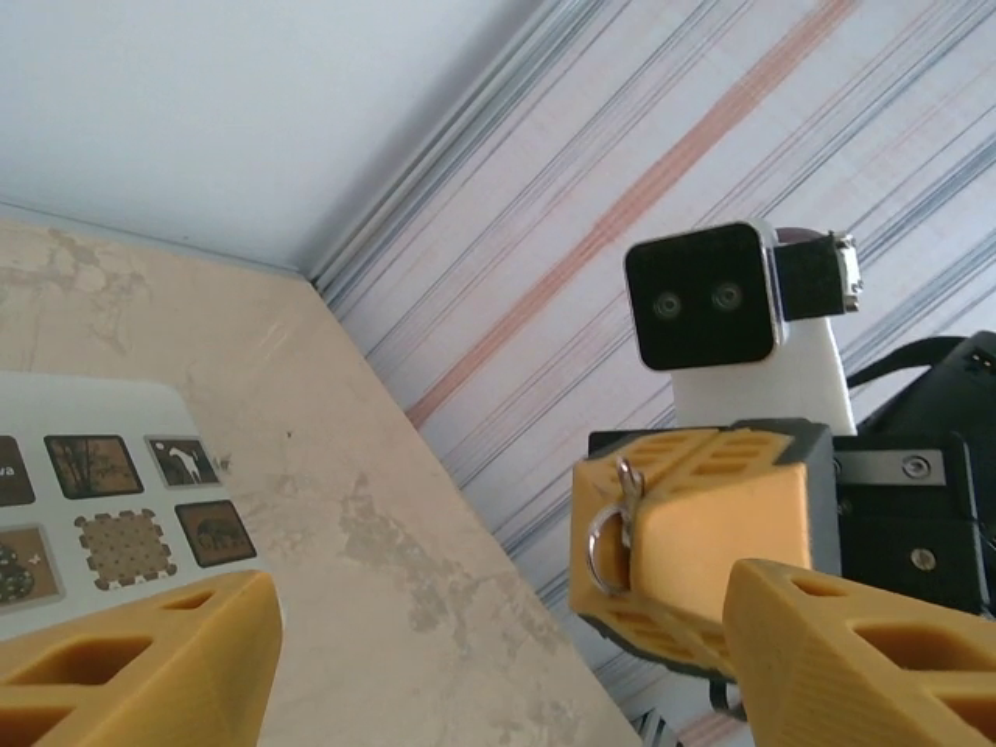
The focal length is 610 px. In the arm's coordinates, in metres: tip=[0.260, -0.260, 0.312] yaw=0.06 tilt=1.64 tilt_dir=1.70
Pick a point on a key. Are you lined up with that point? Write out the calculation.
Key: pixel (627, 525)
Going straight down, the gripper lands: below the picture
Error right in the picture: about 0.018 m
Error up in the picture: about 0.018 m
Picture right, in the arm's axes = (cos(yaw), sin(yaw)) = (cos(0.06), sin(0.06)) = (0.998, 0.060)
Picture up, in the arm's axes = (-sin(yaw), cos(yaw)) = (-0.060, 0.998)
Move = error right * picture right + error up * picture up = 0.018 * (0.998, 0.060) + 0.018 * (-0.060, 0.998) = (0.017, 0.019) m
Target = tip + move = (0.260, -0.260) + (0.017, 0.019) = (0.277, -0.241) m
Length of the move = sqrt(0.017^2 + 0.019^2) = 0.025 m
Lined up (within 0.02 m)? 0.025 >= 0.02, so no
